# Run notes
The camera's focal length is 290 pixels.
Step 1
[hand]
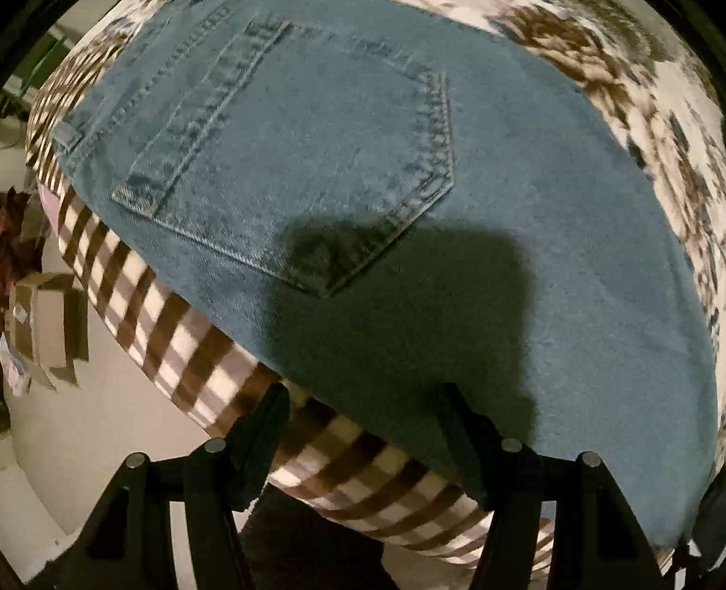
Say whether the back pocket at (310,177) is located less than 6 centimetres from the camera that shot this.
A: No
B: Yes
A
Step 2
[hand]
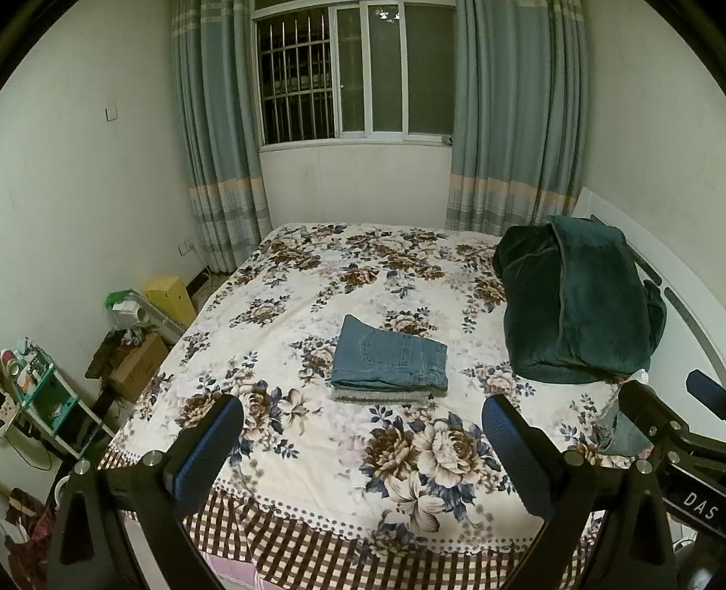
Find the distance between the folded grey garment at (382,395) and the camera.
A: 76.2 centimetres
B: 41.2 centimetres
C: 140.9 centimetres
A
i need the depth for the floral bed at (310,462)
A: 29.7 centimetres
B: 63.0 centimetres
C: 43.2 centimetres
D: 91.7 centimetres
B
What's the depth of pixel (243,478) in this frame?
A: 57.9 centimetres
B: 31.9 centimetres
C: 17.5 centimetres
A
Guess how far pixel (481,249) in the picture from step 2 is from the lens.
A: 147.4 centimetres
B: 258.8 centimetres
A
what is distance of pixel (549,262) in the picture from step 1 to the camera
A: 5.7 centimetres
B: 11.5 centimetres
B
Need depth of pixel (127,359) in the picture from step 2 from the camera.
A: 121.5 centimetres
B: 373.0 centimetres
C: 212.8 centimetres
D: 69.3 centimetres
A
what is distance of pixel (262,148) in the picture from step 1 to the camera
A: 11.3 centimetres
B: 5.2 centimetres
A
